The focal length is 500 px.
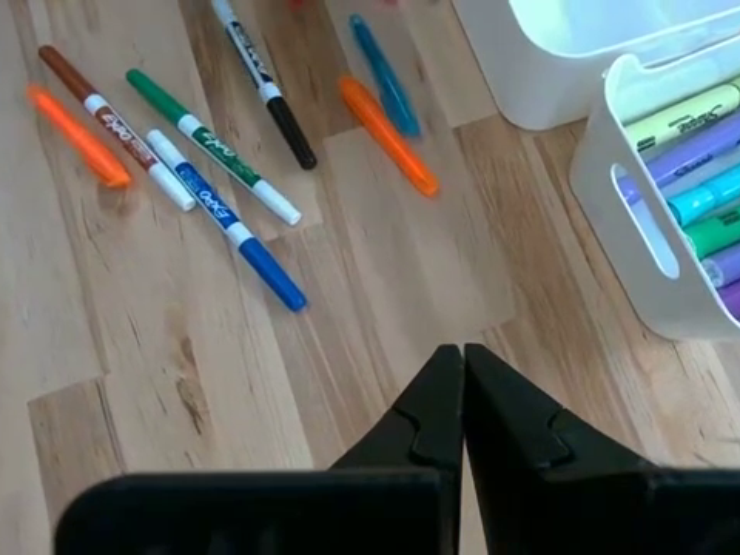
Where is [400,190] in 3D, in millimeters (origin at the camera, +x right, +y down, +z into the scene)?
(18, -50, 287)

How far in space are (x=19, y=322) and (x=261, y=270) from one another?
0.443 ft

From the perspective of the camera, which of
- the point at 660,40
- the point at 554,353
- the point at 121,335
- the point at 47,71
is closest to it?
the point at 660,40

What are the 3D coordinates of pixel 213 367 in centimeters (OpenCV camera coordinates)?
(-8.2, 4.8, 27.3)

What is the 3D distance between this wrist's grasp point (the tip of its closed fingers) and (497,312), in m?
0.167

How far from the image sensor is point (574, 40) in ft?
0.975

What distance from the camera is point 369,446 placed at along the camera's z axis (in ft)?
0.208

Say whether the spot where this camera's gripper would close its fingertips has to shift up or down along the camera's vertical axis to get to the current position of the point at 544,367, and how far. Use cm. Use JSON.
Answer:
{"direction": "down", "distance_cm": 2.9}

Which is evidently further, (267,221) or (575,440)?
(267,221)

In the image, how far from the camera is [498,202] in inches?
11.07

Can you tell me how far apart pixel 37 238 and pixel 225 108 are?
0.128 metres

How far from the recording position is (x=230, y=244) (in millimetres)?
288

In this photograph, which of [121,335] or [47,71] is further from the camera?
[47,71]

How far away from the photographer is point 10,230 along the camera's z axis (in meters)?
0.300

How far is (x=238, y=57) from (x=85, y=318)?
176 mm

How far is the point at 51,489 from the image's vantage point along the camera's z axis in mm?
266

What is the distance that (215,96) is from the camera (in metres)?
0.309

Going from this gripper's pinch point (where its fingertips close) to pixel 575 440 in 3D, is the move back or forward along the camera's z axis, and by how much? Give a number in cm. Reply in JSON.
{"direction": "back", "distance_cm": 4.6}

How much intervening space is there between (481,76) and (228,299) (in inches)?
7.83

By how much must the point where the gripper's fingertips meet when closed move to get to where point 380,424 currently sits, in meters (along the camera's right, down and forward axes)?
(-0.020, 0.002, -0.038)

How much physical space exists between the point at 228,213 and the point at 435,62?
0.154 meters

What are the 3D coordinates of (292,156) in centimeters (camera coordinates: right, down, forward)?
(-4.4, -7.1, 29.7)

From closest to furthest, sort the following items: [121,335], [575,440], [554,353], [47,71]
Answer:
[575,440] < [554,353] < [121,335] < [47,71]

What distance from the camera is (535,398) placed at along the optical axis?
7.5 cm

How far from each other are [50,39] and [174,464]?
0.882 ft

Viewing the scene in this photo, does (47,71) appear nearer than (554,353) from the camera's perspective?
No

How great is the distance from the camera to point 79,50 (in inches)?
12.71
